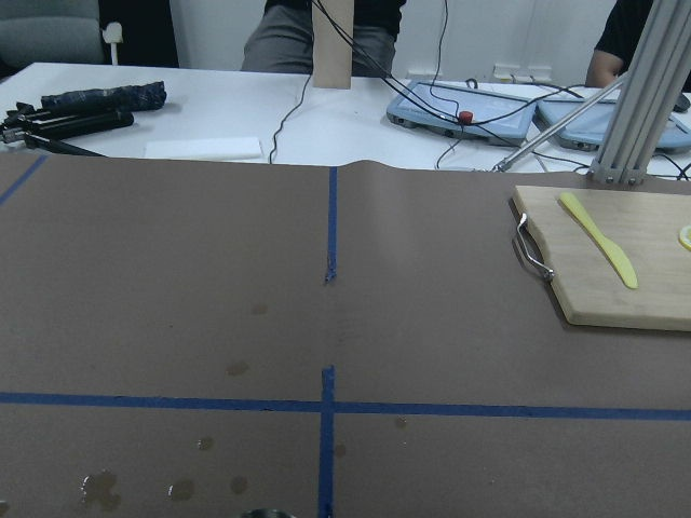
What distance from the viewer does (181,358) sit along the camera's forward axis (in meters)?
0.43

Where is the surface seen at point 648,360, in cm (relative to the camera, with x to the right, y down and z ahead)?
(27.2, 8.9, 45.1)

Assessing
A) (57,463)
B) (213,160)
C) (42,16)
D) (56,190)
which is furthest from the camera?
(42,16)

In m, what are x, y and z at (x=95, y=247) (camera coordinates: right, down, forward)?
(-0.272, -0.015, 0.545)

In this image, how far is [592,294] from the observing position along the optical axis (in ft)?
1.61

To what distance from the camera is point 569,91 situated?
1.25 m

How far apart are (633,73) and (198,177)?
56.7 cm

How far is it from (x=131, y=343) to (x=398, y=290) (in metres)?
0.26

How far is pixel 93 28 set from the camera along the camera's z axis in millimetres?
2067

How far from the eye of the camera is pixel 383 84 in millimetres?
1281

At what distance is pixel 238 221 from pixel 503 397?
0.35 metres

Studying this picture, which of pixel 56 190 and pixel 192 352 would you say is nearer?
pixel 192 352

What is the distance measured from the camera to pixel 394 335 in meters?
0.46

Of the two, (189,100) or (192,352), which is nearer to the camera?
(192,352)

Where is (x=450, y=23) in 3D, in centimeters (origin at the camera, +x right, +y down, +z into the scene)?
(49.5, -113.0, 237.4)

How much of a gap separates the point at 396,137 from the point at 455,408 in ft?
2.42

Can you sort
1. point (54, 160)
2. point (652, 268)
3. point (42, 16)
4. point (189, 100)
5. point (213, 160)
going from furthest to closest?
point (42, 16) > point (189, 100) > point (213, 160) > point (54, 160) > point (652, 268)

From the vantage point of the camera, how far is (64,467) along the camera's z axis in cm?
34.9

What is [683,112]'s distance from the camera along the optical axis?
1229 millimetres

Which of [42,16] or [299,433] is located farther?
[42,16]

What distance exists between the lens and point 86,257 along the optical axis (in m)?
0.53

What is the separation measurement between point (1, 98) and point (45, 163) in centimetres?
56.9

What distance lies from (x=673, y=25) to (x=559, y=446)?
1.640 feet
